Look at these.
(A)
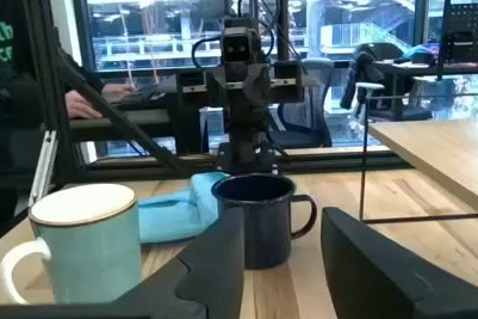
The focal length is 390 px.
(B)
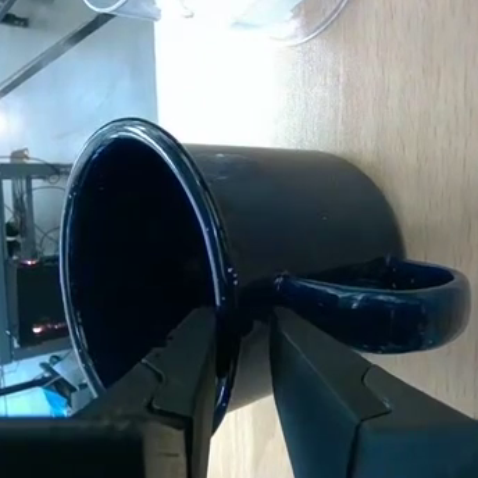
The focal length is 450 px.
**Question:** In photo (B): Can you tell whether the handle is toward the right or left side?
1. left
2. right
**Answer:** 2

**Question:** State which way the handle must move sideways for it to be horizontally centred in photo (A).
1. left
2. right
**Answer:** 2

